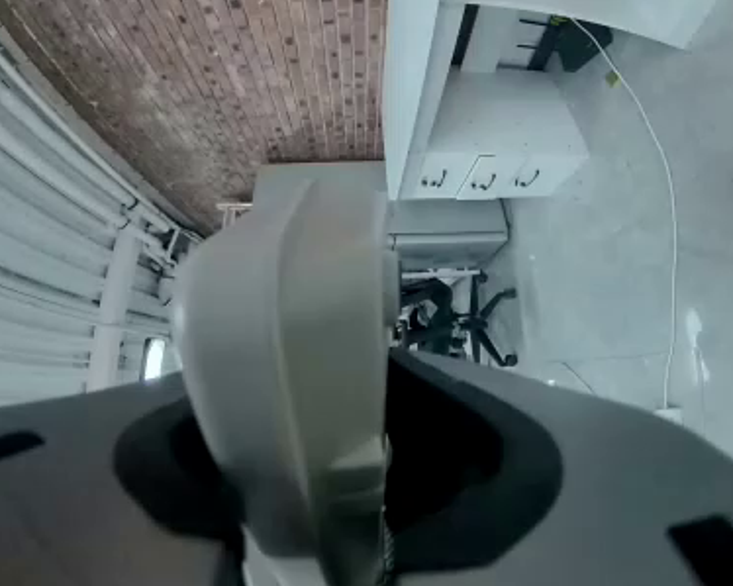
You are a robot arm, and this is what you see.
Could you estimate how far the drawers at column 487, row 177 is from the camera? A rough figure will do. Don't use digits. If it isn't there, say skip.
One hundred centimetres.
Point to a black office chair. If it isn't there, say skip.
column 477, row 318
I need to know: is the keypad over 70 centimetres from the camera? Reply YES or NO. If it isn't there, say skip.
skip
